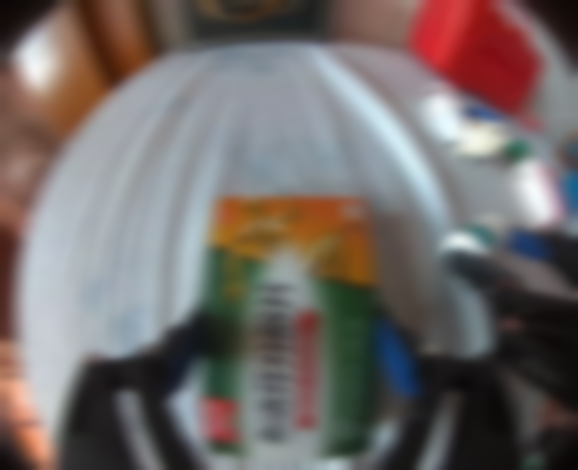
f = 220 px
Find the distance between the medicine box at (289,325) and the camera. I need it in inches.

3.7 in

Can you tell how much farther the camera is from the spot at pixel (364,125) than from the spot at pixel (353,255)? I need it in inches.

2.8 in

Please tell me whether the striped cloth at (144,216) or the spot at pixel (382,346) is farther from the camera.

The striped cloth at (144,216)

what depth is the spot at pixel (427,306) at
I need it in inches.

4.7 in

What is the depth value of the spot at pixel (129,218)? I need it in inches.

5.5 in

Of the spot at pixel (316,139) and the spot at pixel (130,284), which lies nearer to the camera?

The spot at pixel (130,284)

